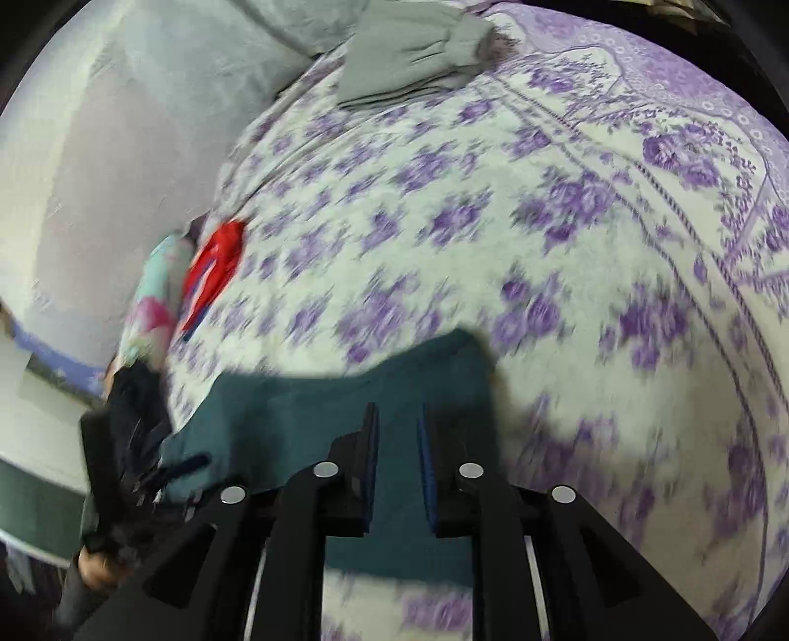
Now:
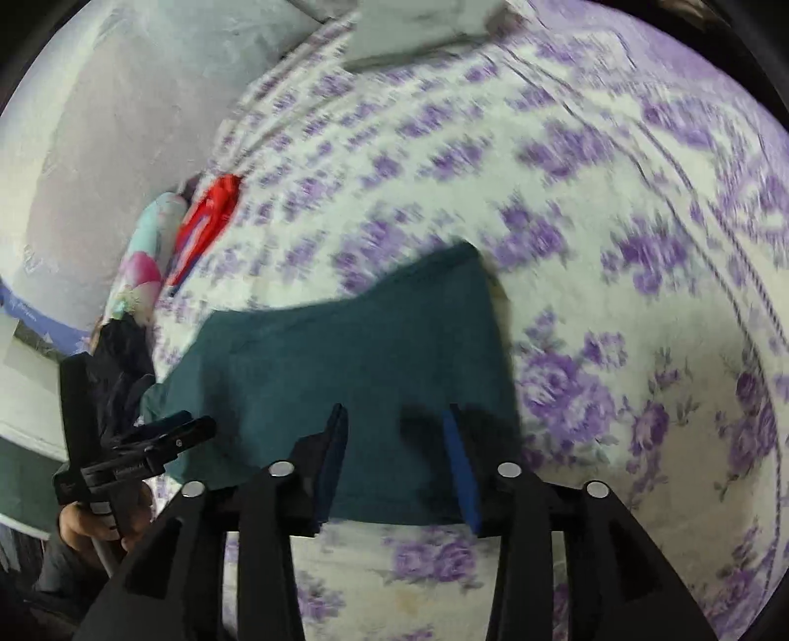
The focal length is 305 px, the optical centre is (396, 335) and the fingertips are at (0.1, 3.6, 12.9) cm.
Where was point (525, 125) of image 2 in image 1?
[522, 174]
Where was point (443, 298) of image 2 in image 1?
[443, 384]
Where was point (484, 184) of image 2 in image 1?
[482, 250]
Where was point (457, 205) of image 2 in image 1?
[455, 276]
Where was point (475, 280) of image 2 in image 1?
[473, 367]
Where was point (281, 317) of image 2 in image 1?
[292, 387]
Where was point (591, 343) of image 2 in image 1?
[584, 426]
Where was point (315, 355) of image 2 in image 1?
[324, 429]
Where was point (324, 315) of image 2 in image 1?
[333, 390]
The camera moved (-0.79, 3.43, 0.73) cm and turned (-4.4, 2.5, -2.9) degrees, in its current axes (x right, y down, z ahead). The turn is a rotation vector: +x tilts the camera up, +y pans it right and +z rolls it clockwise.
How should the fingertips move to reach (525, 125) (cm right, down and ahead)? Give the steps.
Same point in image 1: (522, 174)
Lens distortion: too large to triangulate
Estimated depth ≈ 18.5 cm
Right of the camera ≈ 10.3 cm
Down from the camera ≈ -16.8 cm
Offset = (right, down, depth) − fingertips = (10.3, -16.8, 18.5) − (0.1, 3.6, 12.9) = (10.2, -20.4, 5.6) cm
Would the fingertips close on that exact spot? no
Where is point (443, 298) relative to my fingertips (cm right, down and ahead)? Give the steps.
Same point in image 1: (443, 384)
Lens distortion: small
With the camera's turn undone = (443, 384) rotated by (4.4, -2.5, 2.9) degrees = (427, 362)
Shift in y = 362 − 298 = 64 px
Pixels from centre = 362 − 335 = 27 px
Depth = (focal length × move down − pixels from centre × move ahead) / shift = (305 × 3.43 − 27 × 0.73) / 64 = (1046.15 − 19.71) / 64 = 1026.44 / 64 = 16.0 cm
Right of the camera = (x − centre x) × depth / focal length = (443 − 396) × 16.0 / 305 = 2.5 cm
Down from the camera = (y − centre y) × depth / focal length = (298 − 335) × 16.0 / 305 = -1.9 cm
Offset = (right, down, depth) − fingertips = (2.5, -1.9, 16.0) − (0.1, 3.6, 12.9) = (2.4, -5.5, 3.1) cm
Would the fingertips close on that exact spot? no
